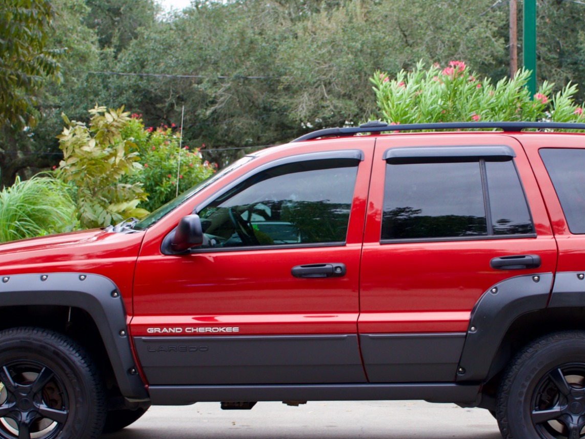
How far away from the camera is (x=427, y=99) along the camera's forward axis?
10618 millimetres

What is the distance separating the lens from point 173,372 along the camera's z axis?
5141mm

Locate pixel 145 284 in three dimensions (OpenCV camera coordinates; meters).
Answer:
(-0.83, 0.37, 5.12)

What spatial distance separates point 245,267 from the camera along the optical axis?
5068mm

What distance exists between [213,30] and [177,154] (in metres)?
22.3

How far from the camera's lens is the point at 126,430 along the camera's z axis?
22.1 ft

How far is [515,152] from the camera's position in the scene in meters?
5.25

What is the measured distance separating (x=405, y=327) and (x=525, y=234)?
2.86ft

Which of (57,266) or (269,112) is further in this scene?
(269,112)

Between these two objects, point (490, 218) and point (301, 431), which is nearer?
point (490, 218)

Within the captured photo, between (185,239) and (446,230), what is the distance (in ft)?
4.82

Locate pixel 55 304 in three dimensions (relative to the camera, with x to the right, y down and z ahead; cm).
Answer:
(-135, 49, 516)

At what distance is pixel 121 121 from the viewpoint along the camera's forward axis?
1132cm

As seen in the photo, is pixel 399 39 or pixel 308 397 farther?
pixel 399 39

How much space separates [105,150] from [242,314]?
6331 mm

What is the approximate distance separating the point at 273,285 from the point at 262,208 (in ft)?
1.58

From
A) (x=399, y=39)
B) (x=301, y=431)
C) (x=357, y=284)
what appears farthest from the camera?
(x=399, y=39)

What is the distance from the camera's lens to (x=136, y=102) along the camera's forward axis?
121 feet

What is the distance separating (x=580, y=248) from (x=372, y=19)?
97.6ft

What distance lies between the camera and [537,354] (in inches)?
196

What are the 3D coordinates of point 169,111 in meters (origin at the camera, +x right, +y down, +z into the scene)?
(-5.14, -4.51, 37.79)

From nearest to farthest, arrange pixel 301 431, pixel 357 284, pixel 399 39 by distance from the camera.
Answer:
pixel 357 284 < pixel 301 431 < pixel 399 39

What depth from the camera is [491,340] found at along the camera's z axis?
16.2 feet
